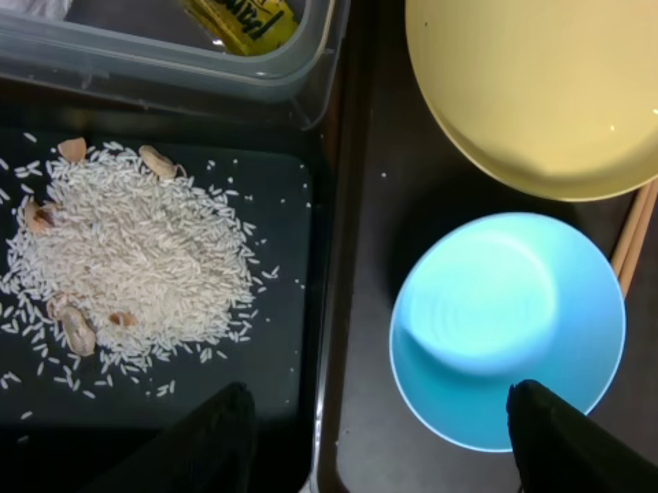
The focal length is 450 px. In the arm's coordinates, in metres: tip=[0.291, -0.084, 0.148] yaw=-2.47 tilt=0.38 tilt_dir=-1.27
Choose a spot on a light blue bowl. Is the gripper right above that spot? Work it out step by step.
Light blue bowl: pixel (507, 317)
Going straight down, the gripper lands at: (337, 280)
Error right in the picture ≈ 0.099 m
Error up in the picture ≈ -0.024 m
Picture right, in the arm's axes = (cos(yaw), sin(yaw)) = (cos(-2.47), sin(-2.47)) = (-0.783, -0.622)
Picture up, in the arm's axes = (-sin(yaw), cos(yaw)) = (0.622, -0.783)
Move = error right × picture right + error up × picture up = 0.099 × (-0.783, -0.622) + (-0.024) × (0.622, -0.783) = (-0.092, -0.043) m
Target = tip + move = (0.291, -0.084) + (-0.092, -0.043) = (0.199, -0.127) m
Distance to move = √((-0.092)² + (-0.043)²) = 0.102 m
Lined up (within 0.02 m)? 0.102 ≥ 0.02, so no
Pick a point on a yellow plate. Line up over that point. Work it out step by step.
Yellow plate: pixel (575, 86)
Going straight down, the gripper lands at: (337, 280)
Error right in the picture ≈ 0.133 m
Error up in the picture ≈ 0.109 m
Picture right, in the arm's axes = (cos(yaw), sin(yaw)) = (cos(-2.47), sin(-2.47)) = (-0.783, -0.622)
Picture up, in the arm's axes = (-sin(yaw), cos(yaw)) = (0.622, -0.783)
Move = error right × picture right + error up × picture up = 0.133 × (-0.783, -0.622) + 0.109 × (0.622, -0.783) = (-0.036, -0.168) m
Target = tip + move = (0.291, -0.084) + (-0.036, -0.168) = (0.255, -0.252) m
Distance to move = √((-0.036)² + (-0.168)²) = 0.172 m
Lined up before the move (within 0.02 m)? 0.172 ≥ 0.02, so no
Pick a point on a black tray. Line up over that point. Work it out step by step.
Black tray: pixel (84, 432)
Going straight down, the gripper lands at: (337, 280)
Error right in the picture ≈ -0.139 m
Error up in the picture ≈ -0.083 m
Picture right, in the arm's axes = (cos(yaw), sin(yaw)) = (cos(-2.47), sin(-2.47)) = (-0.783, -0.622)
Picture up, in the arm's axes = (-sin(yaw), cos(yaw)) = (0.622, -0.783)
Move = error right × picture right + error up × picture up = -0.139 × (-0.783, -0.622) + (-0.083) × (0.622, -0.783) = (0.057, 0.151) m
Target = tip + move = (0.291, -0.084) + (0.057, 0.151) = (0.348, 0.067) m
Distance to move = √(0.057² + 0.151²) = 0.161 m
Lined up before the move (within 0.02 m)? 0.161 ≥ 0.02, so no
